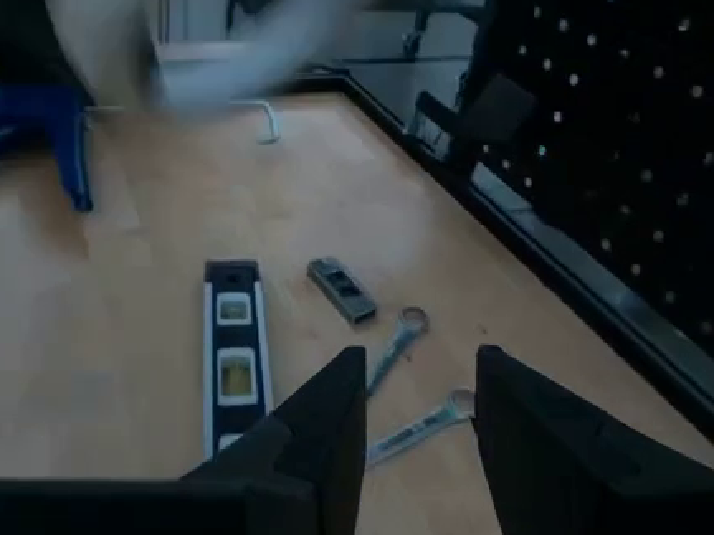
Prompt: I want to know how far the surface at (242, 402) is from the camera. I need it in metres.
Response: 0.322 metres

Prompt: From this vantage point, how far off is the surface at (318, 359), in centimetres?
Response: 37.1 centimetres

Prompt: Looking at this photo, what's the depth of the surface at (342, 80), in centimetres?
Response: 71.7 centimetres

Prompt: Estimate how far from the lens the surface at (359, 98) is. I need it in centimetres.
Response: 69.5 centimetres

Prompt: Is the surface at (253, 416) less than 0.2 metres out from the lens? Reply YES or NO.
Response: NO

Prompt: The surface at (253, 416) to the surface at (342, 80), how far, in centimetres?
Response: 52.5 centimetres

